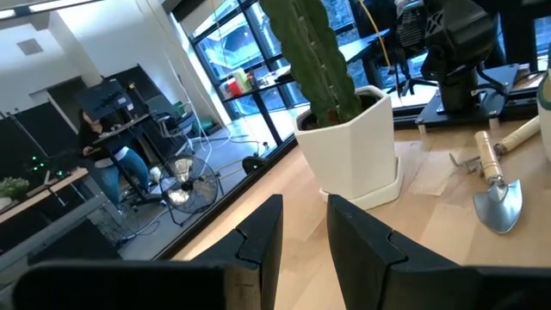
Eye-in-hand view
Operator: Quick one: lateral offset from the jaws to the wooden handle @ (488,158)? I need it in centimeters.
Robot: Right 25.2 cm.
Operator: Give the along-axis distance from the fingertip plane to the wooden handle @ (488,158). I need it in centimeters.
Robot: 22.9 cm.
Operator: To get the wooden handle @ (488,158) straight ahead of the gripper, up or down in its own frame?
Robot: Down.
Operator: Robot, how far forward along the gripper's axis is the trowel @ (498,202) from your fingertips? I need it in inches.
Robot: 6.7 in.
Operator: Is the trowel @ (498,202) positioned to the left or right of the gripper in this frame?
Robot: Right.
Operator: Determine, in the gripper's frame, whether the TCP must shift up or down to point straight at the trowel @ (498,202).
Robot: Down.
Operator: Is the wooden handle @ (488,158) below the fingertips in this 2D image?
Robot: No.
